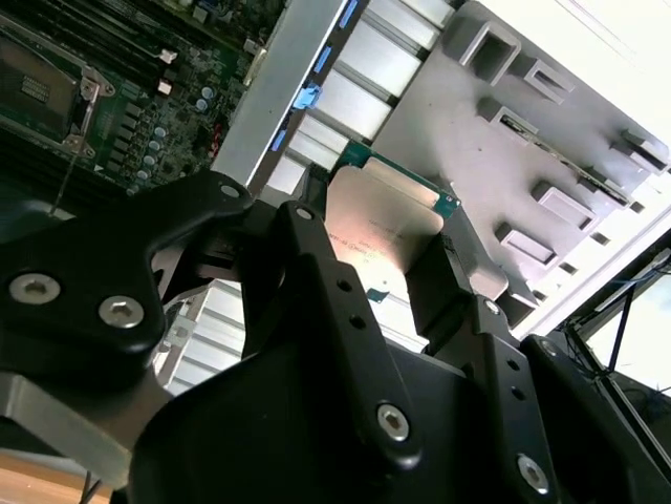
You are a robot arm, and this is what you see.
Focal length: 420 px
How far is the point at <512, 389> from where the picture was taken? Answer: About 8.7 cm
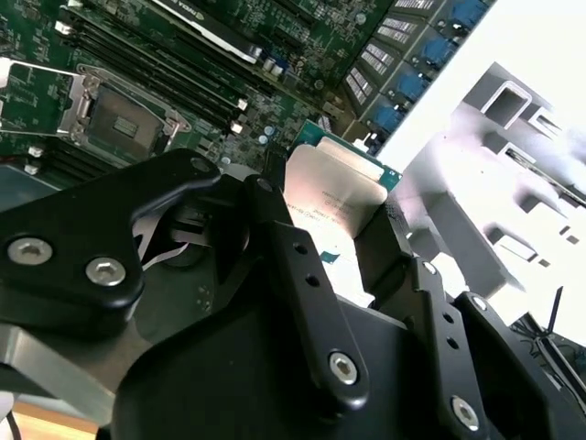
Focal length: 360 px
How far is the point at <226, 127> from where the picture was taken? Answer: About 32.2 cm
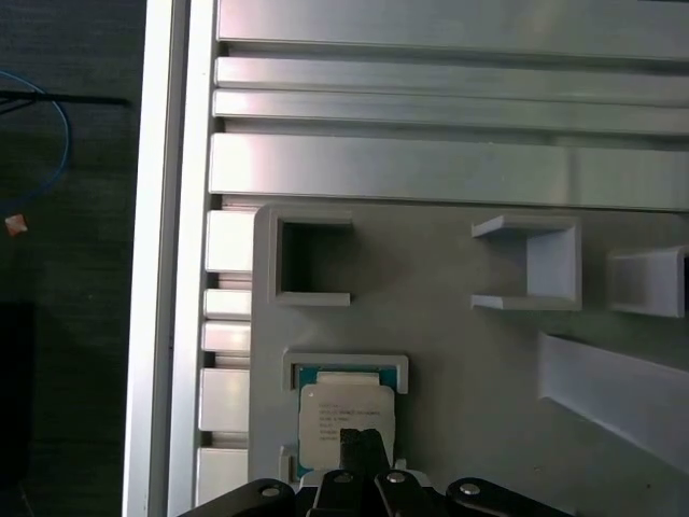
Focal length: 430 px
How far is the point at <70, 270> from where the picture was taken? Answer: About 106.4 cm
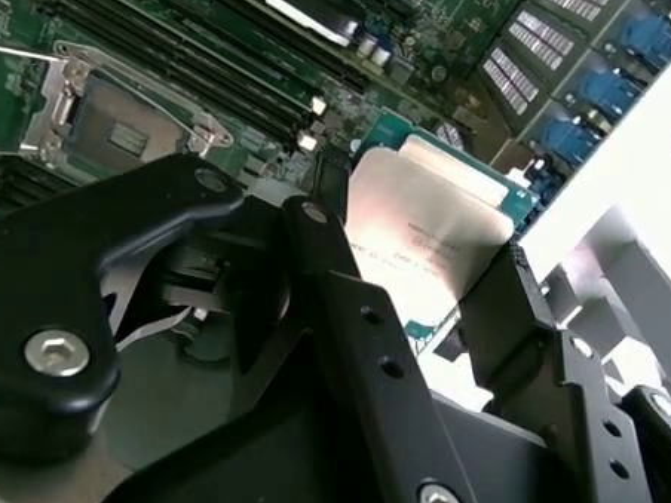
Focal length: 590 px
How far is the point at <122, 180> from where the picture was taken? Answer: About 9.9 cm
